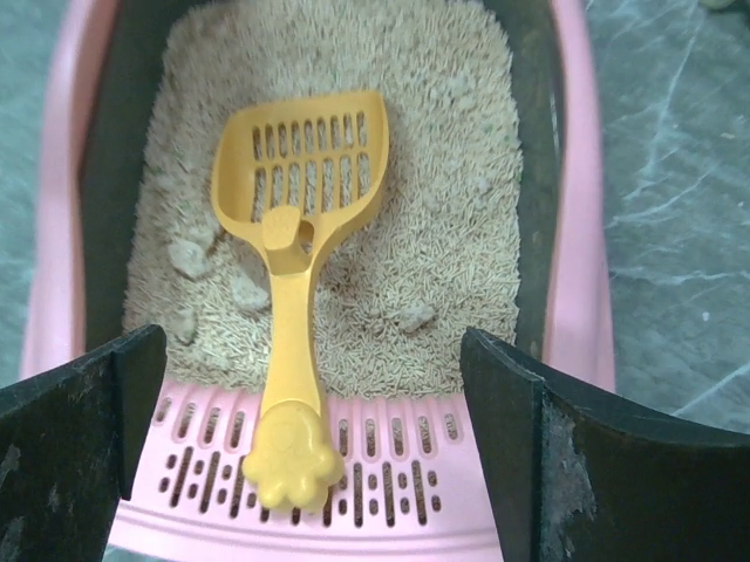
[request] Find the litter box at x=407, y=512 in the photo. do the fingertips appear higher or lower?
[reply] higher
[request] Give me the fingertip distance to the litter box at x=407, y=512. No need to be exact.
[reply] 11 cm
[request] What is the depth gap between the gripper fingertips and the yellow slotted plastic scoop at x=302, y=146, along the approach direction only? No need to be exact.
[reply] 19 cm
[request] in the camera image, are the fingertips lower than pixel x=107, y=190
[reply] yes
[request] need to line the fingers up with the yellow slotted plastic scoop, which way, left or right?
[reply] left
